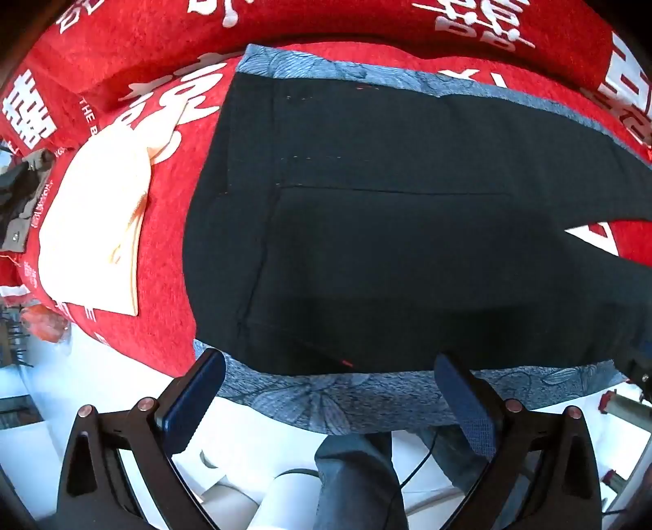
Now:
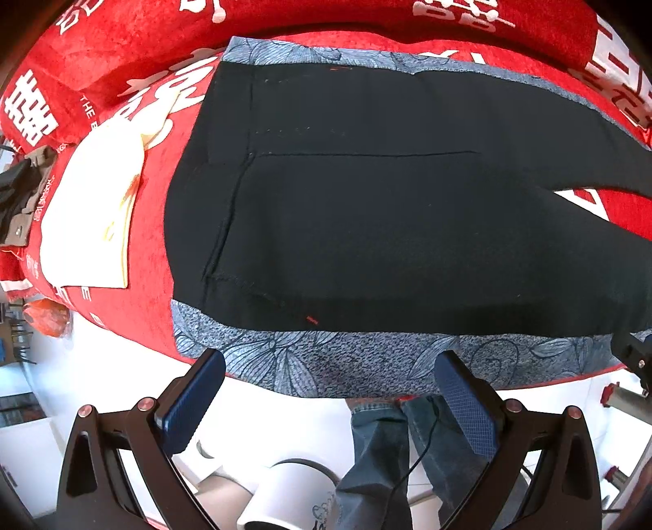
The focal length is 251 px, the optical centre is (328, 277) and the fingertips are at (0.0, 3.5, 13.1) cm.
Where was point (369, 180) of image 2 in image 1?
[403, 221]
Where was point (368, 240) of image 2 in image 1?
[402, 285]
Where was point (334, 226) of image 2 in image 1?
[370, 270]
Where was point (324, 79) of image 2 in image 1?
[350, 99]
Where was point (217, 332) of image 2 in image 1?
[250, 378]
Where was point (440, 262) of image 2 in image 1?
[469, 305]
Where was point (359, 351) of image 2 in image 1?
[391, 390]
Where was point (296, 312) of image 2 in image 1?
[331, 356]
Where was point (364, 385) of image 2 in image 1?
[394, 421]
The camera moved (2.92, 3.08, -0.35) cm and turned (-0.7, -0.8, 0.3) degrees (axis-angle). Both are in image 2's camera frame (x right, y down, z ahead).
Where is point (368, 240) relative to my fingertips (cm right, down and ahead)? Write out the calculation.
Same point in image 1: (402, 285)
Lens distortion: small
Without the rotation = (402, 285) rotated by (0.7, 0.8, -0.3) degrees = (406, 282)
Shift in y = 282 - 240 = 42 px
Pixels from centre = 282 - 277 = 5 px
Depth = (focal length · move down - pixels from centre · move ahead) / shift = (251 · 3.08 - 5 · (-0.35)) / 42 = (773.08 - (-1.75)) / 42 = 774.83 / 42 = 18.4 cm
Right of the camera = (x - centre x) · depth / focal length = (368 - 328) · 18.4 / 251 = 2.9 cm
Down from the camera = (y - centre y) · depth / focal length = (240 - 277) · 18.4 / 251 = -2.7 cm
From the fingertips = (right, down, depth) - fingertips = (2.9, -2.7, 18.4) - (0.0, 3.5, 13.1) = (2.9, -6.2, 5.3) cm
Would closing now pinch that exact spot? no
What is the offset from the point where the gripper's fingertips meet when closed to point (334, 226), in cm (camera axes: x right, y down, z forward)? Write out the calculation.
Same point in image 1: (370, 270)
Lens distortion: small
Without the rotation = (370, 270) rotated by (0.7, 0.8, -0.3) degrees = (374, 267)
Shift in y = 267 - 226 = 41 px
Pixels from centre = 267 - 277 = -10 px
Depth = (focal length · move down - pixels from centre · move ahead) / shift = (251 · 3.08 - (-10) · (-0.35)) / 41 = (773.08 - 3.5) / 41 = 769.58 / 41 = 18.8 cm
Right of the camera = (x - centre x) · depth / focal length = (334 - 328) · 18.8 / 251 = 0.4 cm
Down from the camera = (y - centre y) · depth / focal length = (226 - 277) · 18.8 / 251 = -3.8 cm
From the fingertips = (right, down, depth) - fingertips = (0.4, -3.8, 18.8) - (0.0, 3.5, 13.1) = (0.4, -7.3, 5.7) cm
Would closing now pinch that exact spot? no
